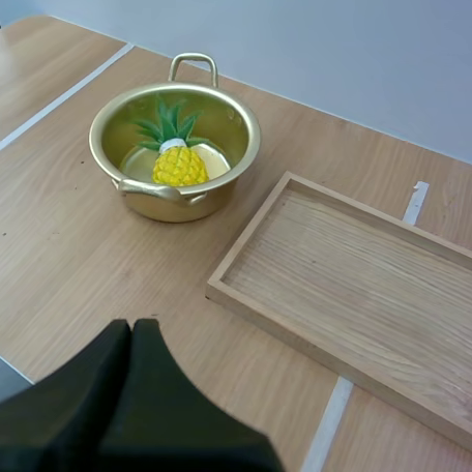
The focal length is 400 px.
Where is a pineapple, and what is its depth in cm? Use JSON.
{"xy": [179, 166], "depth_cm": 38.0}
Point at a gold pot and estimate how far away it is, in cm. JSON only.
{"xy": [228, 122], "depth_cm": 43.2}
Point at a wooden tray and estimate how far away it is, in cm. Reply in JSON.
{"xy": [390, 305], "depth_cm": 34.4}
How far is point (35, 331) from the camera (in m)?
0.344
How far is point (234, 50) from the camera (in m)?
0.528
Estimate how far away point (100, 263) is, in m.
0.385
